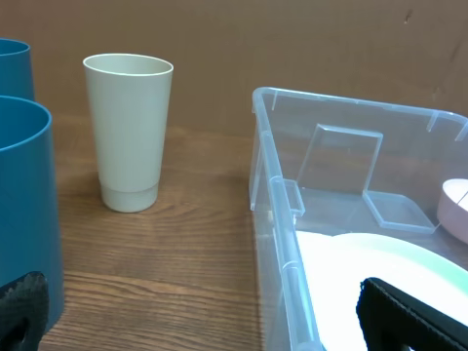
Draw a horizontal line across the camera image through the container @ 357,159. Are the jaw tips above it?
no
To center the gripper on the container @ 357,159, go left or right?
right
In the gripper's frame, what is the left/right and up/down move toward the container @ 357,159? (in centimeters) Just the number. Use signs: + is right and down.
21.2, 10.1
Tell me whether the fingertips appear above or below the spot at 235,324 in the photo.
above
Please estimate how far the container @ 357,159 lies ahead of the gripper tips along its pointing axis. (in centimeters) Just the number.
33.7
